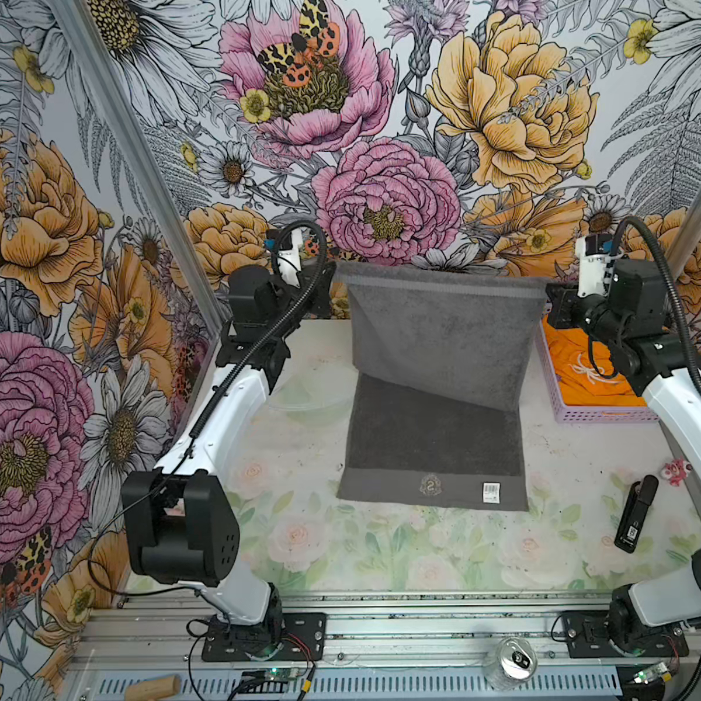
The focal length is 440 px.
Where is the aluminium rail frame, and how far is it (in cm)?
(503, 644), 63.3 cm
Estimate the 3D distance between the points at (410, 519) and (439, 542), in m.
0.07
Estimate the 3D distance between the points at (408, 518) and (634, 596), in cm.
41.4
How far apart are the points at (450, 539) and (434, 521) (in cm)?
4.5
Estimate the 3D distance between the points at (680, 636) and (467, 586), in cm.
36.3
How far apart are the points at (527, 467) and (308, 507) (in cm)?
47.1
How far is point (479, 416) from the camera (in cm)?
102.8
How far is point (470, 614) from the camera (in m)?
0.79
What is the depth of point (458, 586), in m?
0.81
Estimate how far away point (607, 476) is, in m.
0.96
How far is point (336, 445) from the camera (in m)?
1.00
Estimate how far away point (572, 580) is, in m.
0.82
